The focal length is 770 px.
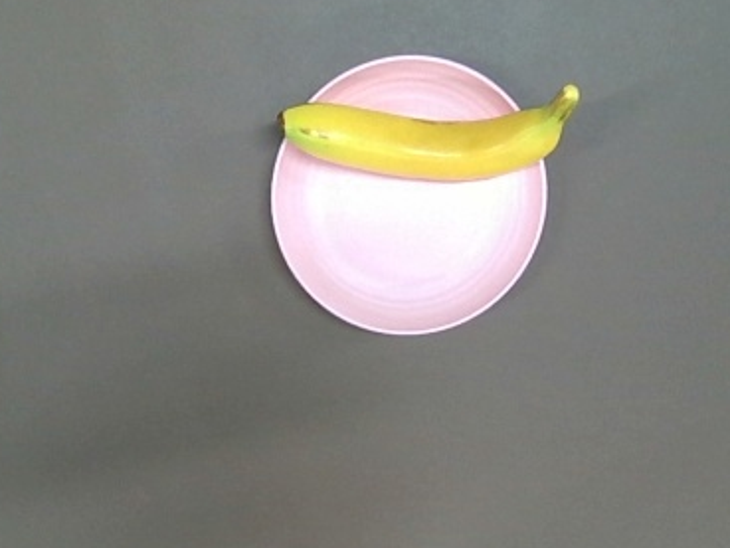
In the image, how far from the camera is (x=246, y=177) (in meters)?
0.57

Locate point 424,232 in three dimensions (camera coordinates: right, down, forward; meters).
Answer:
(0.044, -0.030, 0.575)

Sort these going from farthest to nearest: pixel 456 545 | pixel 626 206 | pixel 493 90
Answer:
1. pixel 456 545
2. pixel 626 206
3. pixel 493 90

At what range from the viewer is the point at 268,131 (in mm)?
567

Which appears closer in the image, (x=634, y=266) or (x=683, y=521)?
(x=634, y=266)

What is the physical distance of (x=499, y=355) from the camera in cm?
60.1

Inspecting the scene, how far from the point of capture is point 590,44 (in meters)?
0.56

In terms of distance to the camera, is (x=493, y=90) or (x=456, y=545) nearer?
(x=493, y=90)

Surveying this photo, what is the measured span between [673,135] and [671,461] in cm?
26.2

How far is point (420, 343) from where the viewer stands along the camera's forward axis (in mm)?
597

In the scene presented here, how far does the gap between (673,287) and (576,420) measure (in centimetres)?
12.8

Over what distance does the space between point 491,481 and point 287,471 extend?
0.17m

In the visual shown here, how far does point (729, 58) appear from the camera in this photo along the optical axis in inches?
22.40

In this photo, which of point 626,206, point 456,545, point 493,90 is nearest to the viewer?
point 493,90

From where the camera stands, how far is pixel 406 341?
0.60 metres

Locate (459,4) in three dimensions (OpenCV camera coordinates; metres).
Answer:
(0.066, -0.187, 0.557)

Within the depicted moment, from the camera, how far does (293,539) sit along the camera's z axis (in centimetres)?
62.3

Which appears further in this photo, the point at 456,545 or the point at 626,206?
the point at 456,545

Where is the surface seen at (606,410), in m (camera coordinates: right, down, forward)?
(0.195, 0.111, 0.612)

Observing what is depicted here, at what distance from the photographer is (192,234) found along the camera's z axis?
577mm

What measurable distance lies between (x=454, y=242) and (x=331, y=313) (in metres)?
0.11

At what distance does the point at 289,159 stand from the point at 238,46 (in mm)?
87

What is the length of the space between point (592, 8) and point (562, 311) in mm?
219
